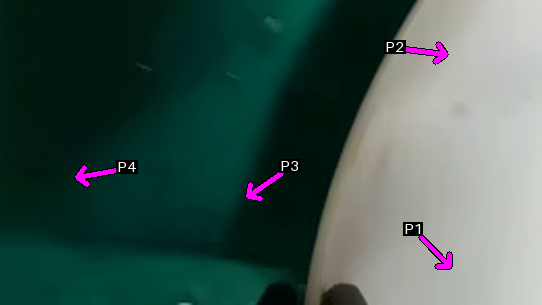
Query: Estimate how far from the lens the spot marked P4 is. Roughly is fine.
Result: approx. 101 mm
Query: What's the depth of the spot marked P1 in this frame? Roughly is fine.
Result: approx. 105 mm
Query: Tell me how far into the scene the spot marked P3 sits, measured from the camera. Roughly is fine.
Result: approx. 104 mm
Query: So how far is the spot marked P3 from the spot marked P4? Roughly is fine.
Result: approx. 25 mm
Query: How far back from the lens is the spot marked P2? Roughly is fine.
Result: approx. 97 mm
